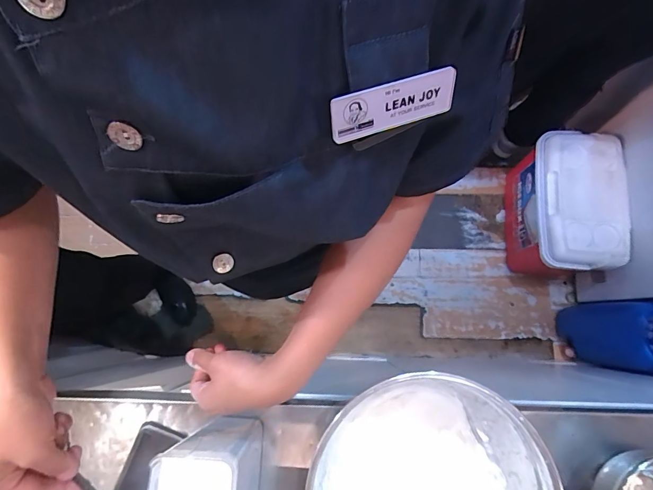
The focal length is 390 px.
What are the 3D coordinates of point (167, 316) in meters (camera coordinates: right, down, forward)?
(-0.530, 0.238, 1.304)

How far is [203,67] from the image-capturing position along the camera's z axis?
0.18 m

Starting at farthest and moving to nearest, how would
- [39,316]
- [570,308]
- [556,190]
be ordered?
[570,308] → [556,190] → [39,316]

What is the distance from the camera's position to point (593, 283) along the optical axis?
119.1cm

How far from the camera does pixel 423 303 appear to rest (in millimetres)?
1319

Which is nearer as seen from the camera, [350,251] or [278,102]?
[278,102]

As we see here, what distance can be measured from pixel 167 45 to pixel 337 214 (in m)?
0.14

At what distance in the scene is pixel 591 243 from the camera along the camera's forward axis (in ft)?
3.46

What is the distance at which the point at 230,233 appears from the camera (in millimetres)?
323

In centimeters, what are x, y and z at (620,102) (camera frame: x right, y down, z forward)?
(81.4, -39.6, 108.3)

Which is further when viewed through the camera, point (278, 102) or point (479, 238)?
point (479, 238)

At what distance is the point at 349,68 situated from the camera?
206 mm

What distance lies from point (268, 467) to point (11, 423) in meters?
0.32

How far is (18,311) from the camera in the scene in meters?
0.33

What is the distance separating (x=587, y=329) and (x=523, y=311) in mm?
180

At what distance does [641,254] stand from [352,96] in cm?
115.9

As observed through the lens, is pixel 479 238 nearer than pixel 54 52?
No

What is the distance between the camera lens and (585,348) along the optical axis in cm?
121.3

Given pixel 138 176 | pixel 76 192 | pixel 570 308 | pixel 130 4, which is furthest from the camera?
pixel 570 308

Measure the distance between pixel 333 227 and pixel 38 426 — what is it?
0.28m

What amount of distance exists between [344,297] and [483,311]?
107.4 centimetres

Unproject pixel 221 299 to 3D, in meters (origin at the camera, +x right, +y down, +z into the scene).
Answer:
(-0.380, 0.198, 1.410)

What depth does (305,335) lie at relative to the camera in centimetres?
36.2
